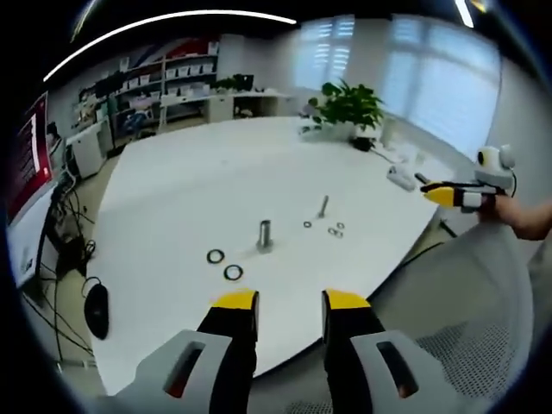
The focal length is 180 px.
Prompt: Hey, which is nearer the camera, pixel (401, 165) or pixel (259, 348)? Tell me briefly.
Response: Pixel (259, 348), by the look of it.

Prompt: Locate a green potted plant with one point. (Use 'not visible' if it's out of view.)
Response: (348, 106)

Prompt: thicker short metal post visible? (yes/no)
Response: Yes

Prompt: Which is the far one, pixel (147, 275) or pixel (328, 109)? Tell me briefly.
Response: The more distant is pixel (328, 109).

